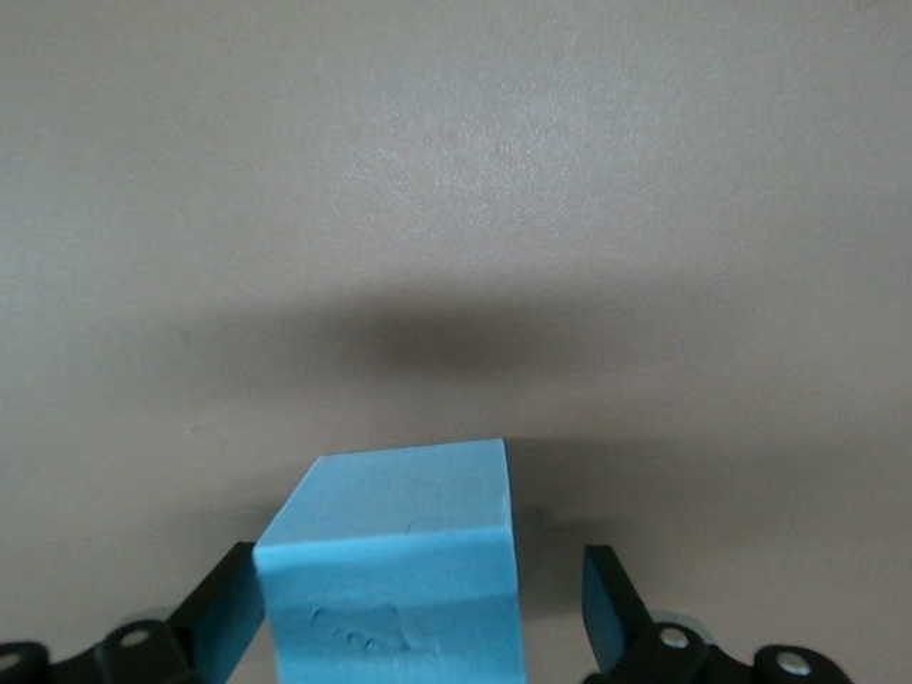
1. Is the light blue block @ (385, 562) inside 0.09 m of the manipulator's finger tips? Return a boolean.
True
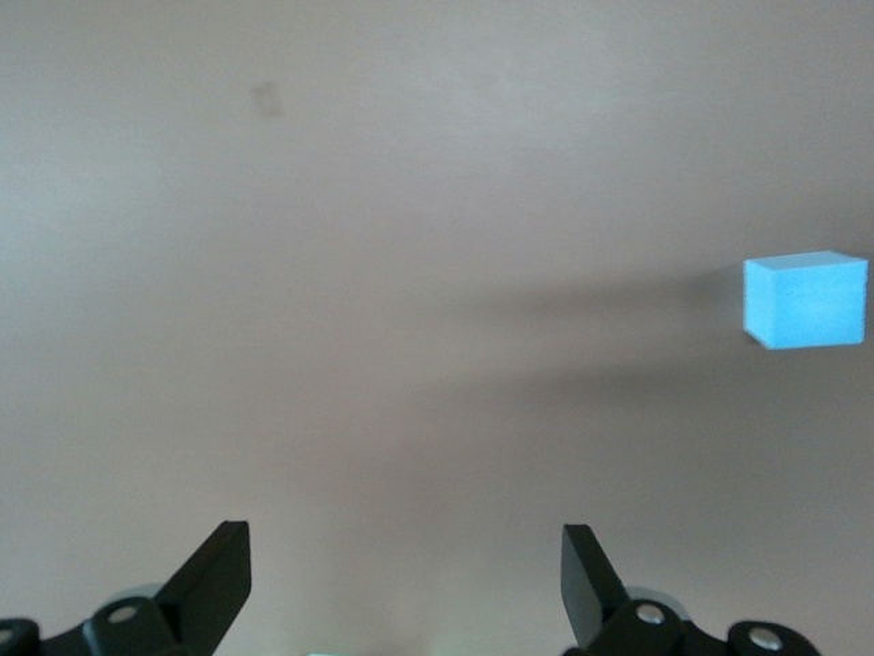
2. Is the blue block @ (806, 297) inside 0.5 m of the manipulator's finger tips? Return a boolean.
True
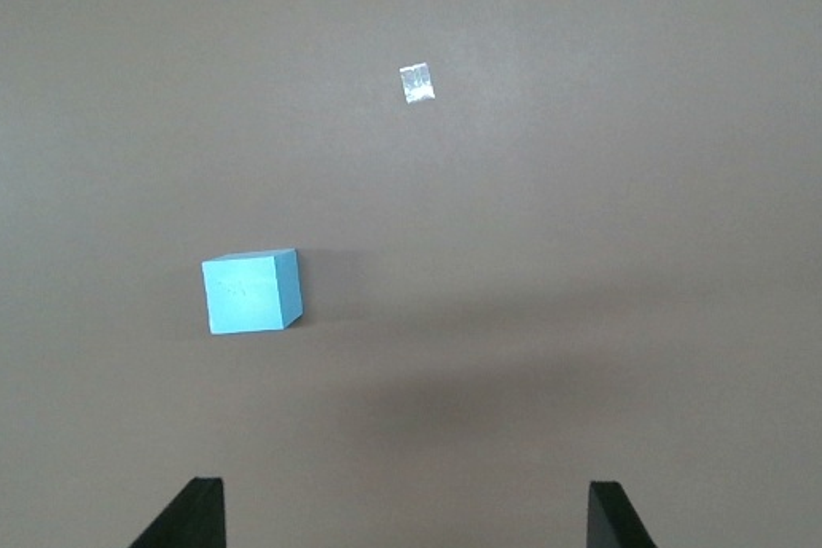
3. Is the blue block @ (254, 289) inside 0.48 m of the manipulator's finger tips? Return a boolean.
True
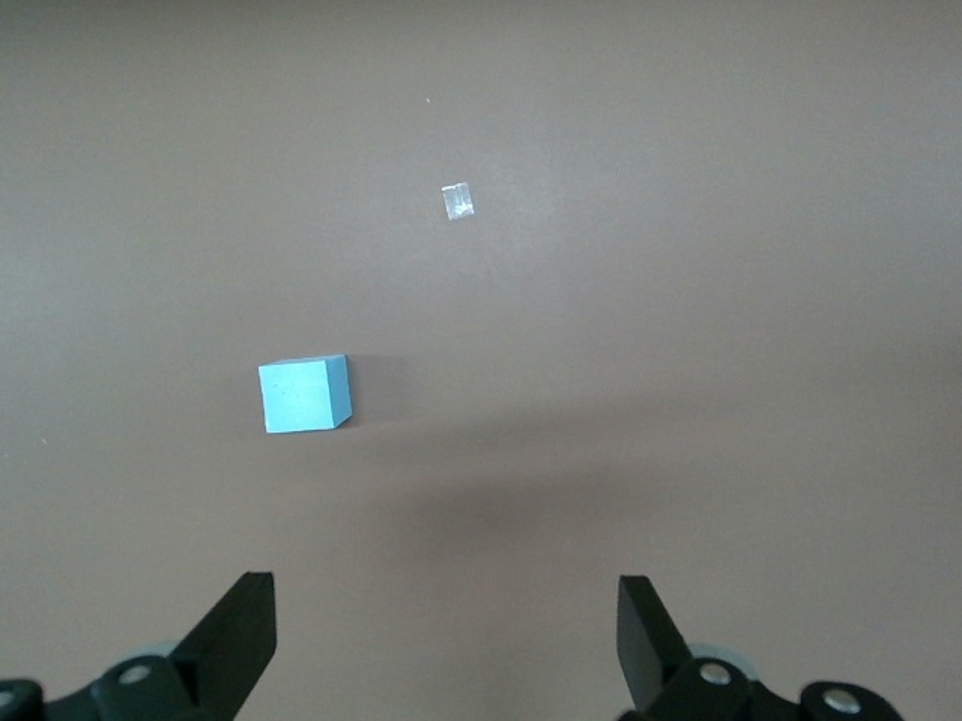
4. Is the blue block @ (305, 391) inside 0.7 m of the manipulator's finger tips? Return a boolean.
True
